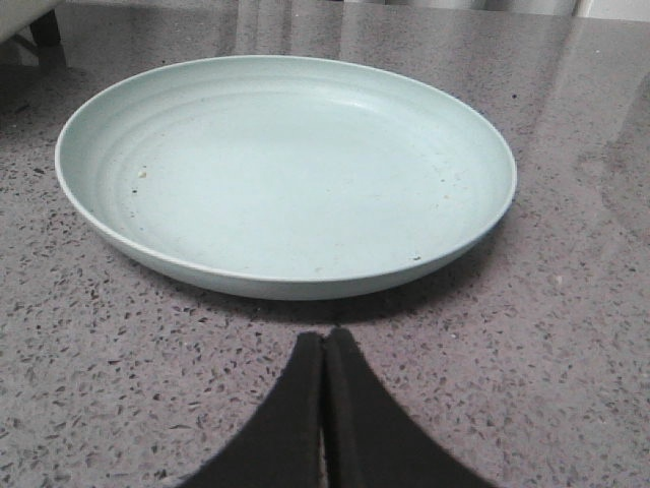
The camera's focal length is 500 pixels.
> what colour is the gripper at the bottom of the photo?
it's dark grey, almost black.
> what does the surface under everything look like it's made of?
speckled stone, maybe granite
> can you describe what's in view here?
a shallow, pale green oval dish sits on a speckled stone-like surface, with nothing in it but a few tiny specks. a dark pointed gripper sticks up from the bottom edge of the photo. part of a pale object also shows in the top left corner.
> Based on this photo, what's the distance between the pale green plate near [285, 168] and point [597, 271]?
About 6.1 inches apart.
